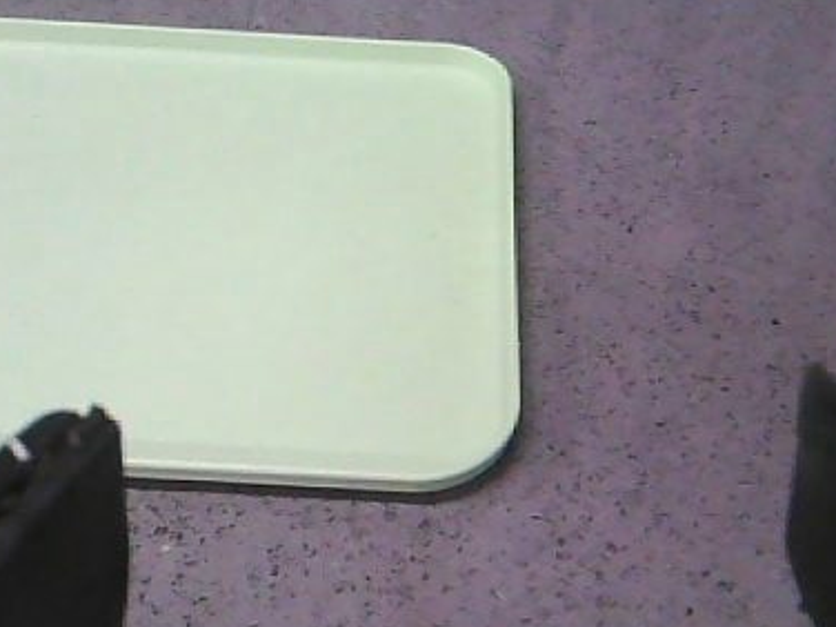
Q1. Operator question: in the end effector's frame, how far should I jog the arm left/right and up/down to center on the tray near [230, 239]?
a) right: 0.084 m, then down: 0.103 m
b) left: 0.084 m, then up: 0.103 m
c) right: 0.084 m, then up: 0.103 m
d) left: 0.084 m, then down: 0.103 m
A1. d) left: 0.084 m, then down: 0.103 m

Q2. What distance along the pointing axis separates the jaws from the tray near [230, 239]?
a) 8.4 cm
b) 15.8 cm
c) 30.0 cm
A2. c) 30.0 cm

